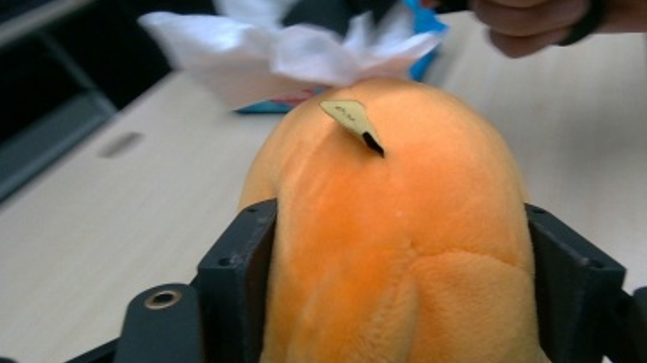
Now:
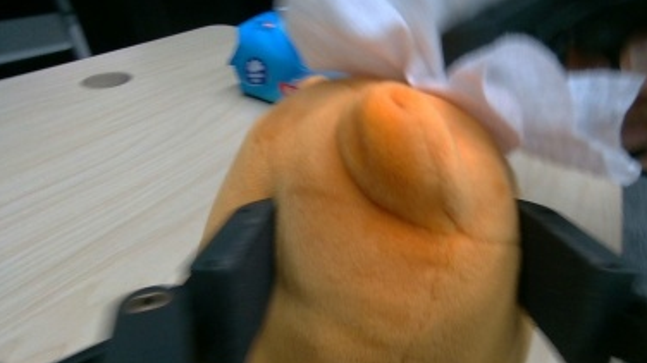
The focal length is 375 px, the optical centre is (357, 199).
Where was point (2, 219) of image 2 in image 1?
[69, 301]
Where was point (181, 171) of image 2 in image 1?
[199, 209]
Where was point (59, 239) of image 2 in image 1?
[114, 306]
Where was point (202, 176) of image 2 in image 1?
[217, 208]
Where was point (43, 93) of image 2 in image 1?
[76, 176]
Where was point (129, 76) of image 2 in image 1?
[139, 133]
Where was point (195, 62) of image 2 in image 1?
[190, 98]
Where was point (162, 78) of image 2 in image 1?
[166, 124]
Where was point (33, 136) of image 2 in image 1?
[76, 219]
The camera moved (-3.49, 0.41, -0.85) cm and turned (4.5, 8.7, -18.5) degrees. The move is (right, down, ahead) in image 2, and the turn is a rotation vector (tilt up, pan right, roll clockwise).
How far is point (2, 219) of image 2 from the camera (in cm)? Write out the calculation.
Same point in image 1: (69, 301)
Lens distortion: small
Corrected for the turn = (69, 301) rotated by (-4.5, -8.7, 18.5) degrees = (-67, 227)
Parallax in x = -67 - 2 = -69 px
Pixels from centre = -67 - 357 = -424 px
Depth = (focal length * move right - pixels from centre * move ahead) / parallax = (375 * (-3.49) - (-424) * (-0.85)) / (-69) = (-1308.75 - 360.4) / (-69) = -1669.15 / (-69) = 24.2 cm
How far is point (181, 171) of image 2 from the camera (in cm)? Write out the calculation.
Same point in image 1: (199, 209)
Lens distortion: small
Corrected for the turn = (199, 209) rotated by (-4.5, -8.7, 18.5) degrees = (128, 176)
Parallax in x = 128 - 181 = -53 px
Pixels from centre = 128 - 357 = -229 px
Depth = (focal length * move right - pixels from centre * move ahead) / parallax = (375 * (-3.49) - (-229) * (-0.85)) / (-53) = (-1308.75 - 194.65) / (-53) = -1503.4 / (-53) = 28.4 cm
